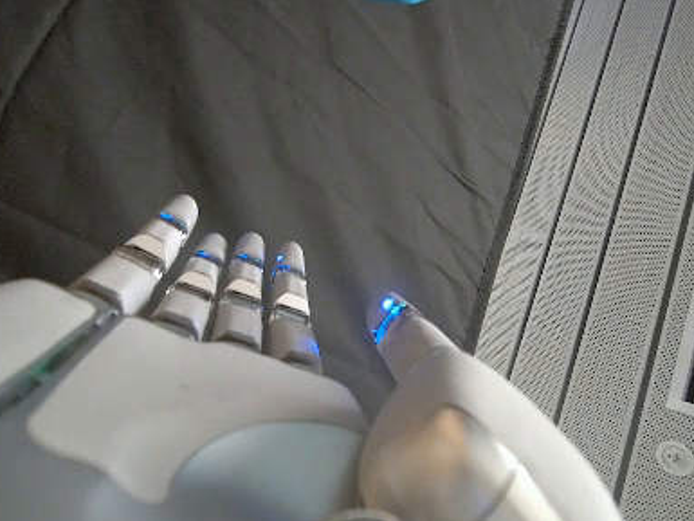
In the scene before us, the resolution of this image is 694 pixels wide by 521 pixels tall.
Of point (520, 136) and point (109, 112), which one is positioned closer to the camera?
point (109, 112)

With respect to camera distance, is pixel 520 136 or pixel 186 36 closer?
pixel 186 36

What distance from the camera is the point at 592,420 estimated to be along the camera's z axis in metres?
1.265

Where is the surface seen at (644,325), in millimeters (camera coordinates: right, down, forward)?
(860, 172, 1263)

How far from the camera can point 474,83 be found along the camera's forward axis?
781 millimetres

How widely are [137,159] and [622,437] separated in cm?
136.6

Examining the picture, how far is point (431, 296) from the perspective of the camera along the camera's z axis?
721 mm

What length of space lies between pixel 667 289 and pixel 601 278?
180 mm

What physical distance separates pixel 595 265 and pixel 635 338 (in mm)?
257

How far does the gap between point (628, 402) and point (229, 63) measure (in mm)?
1323

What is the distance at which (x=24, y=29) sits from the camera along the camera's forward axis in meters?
0.380

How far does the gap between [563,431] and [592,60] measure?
1.393 metres

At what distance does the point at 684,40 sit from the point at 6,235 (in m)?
2.009

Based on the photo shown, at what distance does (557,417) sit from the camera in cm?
133.8

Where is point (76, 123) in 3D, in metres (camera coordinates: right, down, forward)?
(-0.300, -0.140, 0.411)

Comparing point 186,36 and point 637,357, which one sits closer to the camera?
point 186,36

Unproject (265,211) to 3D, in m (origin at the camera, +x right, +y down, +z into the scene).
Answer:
(-0.114, -0.063, 0.539)

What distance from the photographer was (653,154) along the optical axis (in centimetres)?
142.9

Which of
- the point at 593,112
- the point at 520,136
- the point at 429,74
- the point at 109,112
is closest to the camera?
the point at 109,112

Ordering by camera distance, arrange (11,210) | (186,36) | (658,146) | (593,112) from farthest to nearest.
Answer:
1. (593,112)
2. (658,146)
3. (186,36)
4. (11,210)

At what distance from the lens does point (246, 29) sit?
0.521 m

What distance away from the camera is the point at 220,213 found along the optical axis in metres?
0.504

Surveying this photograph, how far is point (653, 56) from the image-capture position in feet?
5.121
